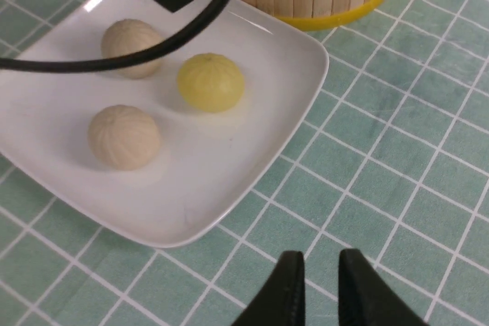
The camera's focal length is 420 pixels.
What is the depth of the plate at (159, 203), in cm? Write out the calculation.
Real size ≈ 24.2 cm
Edges: (31, 176), (319, 89)
Apparent size = √((319 − 31)² + (176 − 89)²) = 301 px
Depth = focal length × real size ÷ apparent size = 420 × 24.2 ÷ 301 = 33.8 cm
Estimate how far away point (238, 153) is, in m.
0.355
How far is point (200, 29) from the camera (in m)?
0.292
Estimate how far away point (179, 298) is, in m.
0.311
